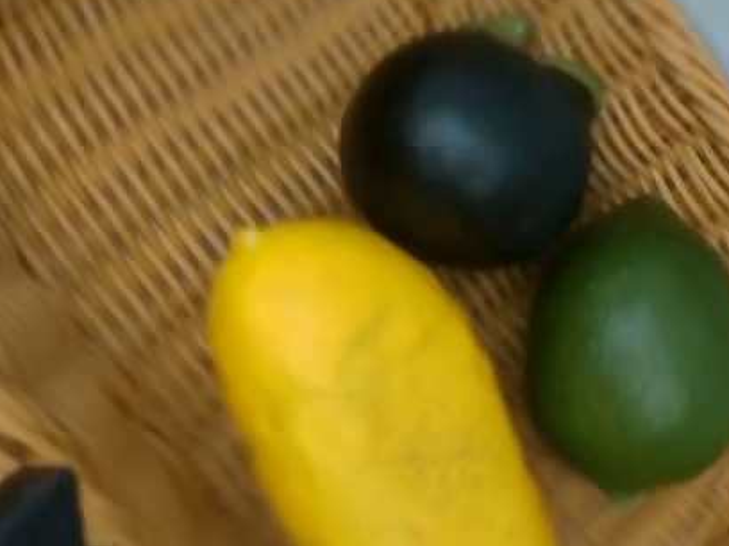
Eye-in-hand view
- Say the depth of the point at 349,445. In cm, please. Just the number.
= 23.0
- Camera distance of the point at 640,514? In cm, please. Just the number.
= 30.9
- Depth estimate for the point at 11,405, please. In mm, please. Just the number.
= 209
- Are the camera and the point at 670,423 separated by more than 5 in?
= yep
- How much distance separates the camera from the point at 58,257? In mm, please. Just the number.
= 270
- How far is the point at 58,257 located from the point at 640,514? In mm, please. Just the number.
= 173
